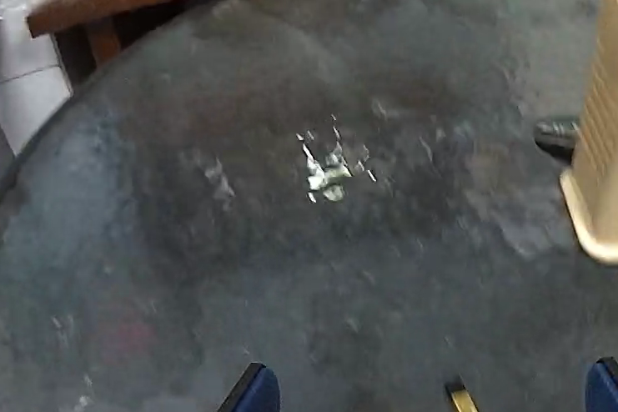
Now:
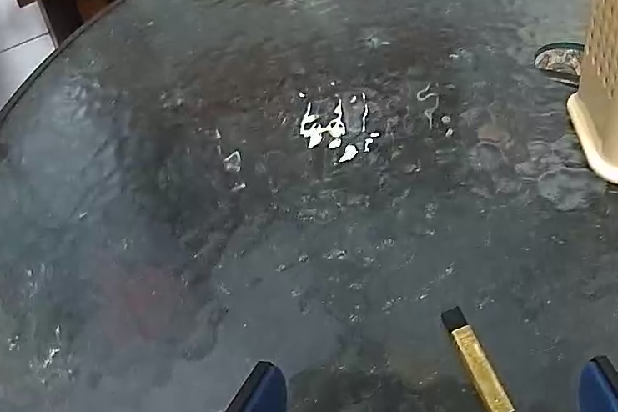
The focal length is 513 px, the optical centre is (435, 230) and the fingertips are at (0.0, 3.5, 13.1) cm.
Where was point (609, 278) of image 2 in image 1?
[594, 346]
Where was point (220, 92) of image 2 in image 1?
[229, 140]
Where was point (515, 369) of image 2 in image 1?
out of view
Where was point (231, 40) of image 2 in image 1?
[241, 90]
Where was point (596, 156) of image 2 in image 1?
[586, 234]
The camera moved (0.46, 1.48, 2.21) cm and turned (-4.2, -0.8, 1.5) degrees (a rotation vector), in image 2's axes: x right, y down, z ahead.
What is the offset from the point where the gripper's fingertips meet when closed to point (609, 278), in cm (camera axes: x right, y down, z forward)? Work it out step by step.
In image 1: (594, 346)
Lens distortion: too large to triangulate
Depth by eye ≈ 18.5 cm
Right of the camera ≈ 6.6 cm
Down from the camera ≈ 1.8 cm
From the fingertips = (right, down, depth) − fingertips = (6.6, 1.8, 18.5) − (0.0, 3.5, 13.1) = (6.6, -1.7, 5.4) cm
Between the fingers? no
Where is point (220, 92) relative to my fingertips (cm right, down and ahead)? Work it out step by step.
In image 1: (229, 140)
Lens distortion: too large to triangulate
Depth by eye ≈ 26.0 cm
Right of the camera ≈ -11.9 cm
Down from the camera ≈ -7.7 cm
From the fingertips = (right, down, depth) − fingertips = (-11.9, -7.7, 26.0) − (0.0, 3.5, 13.1) = (-11.9, -11.2, 12.9) cm
Between the fingers? no
